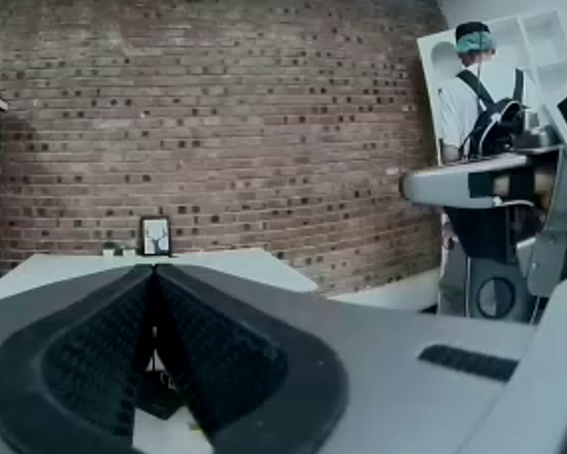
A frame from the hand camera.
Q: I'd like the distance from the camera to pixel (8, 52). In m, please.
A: Looks like 0.946 meters.
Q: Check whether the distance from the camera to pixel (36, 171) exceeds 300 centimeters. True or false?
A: false
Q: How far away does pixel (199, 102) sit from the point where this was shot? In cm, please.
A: Its depth is about 150.3 centimeters.
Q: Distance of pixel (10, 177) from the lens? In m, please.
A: About 1.107 meters.
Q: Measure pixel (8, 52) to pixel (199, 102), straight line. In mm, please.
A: Approximately 1166 millimeters.
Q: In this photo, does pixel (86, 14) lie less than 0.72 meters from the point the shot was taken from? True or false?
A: false
